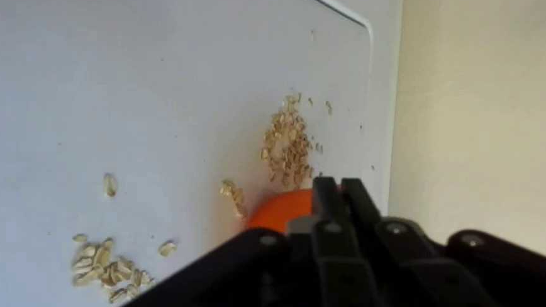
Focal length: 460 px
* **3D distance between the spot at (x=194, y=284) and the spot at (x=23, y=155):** 10.6 centimeters
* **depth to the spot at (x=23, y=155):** 16.8 centimeters
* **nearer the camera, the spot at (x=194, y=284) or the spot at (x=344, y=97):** the spot at (x=194, y=284)
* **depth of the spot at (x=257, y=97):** 29.7 centimeters
